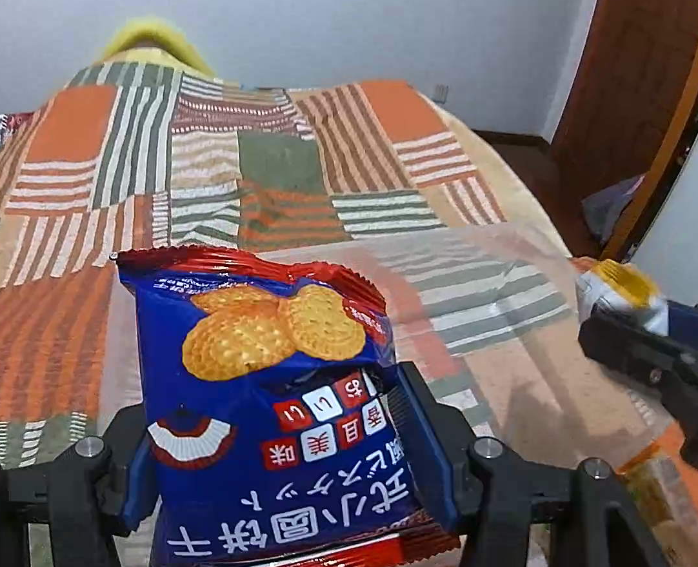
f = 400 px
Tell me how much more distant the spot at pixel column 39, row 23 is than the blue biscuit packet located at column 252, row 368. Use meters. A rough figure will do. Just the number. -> 0.73
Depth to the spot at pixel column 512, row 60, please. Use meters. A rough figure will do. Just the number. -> 1.67
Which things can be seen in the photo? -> Biscuit packet, grippers, patterned cloth, clear plastic bag, small wrapped item, wall
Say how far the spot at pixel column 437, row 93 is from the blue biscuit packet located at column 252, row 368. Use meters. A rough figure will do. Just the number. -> 1.90
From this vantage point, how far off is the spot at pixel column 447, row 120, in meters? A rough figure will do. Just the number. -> 0.59
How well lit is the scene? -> The scene is evenly lit and bright enough to see clearly.
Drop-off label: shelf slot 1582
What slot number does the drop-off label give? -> The label gives slot number 1582.
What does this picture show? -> A gripper holds a shiny snack packet above a patchwork-patterned cloth in a room, with another gripper holding a small wrapped item at the right.
